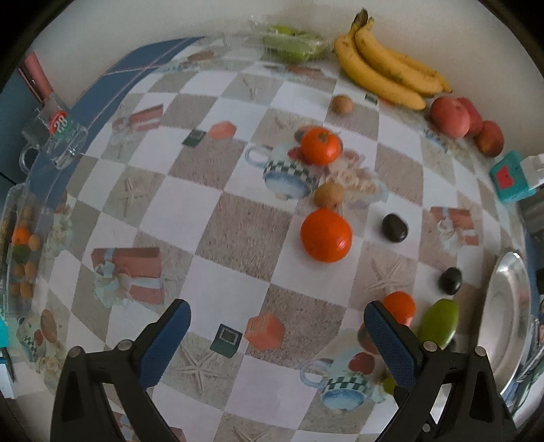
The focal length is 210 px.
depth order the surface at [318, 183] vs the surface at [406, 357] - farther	the surface at [318, 183]
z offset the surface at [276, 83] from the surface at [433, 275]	2.1 inches
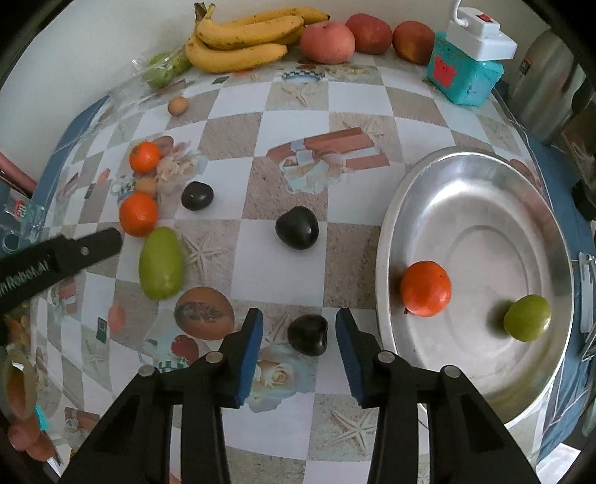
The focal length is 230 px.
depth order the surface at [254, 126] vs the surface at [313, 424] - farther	the surface at [254, 126]
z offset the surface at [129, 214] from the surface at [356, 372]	3.2 inches
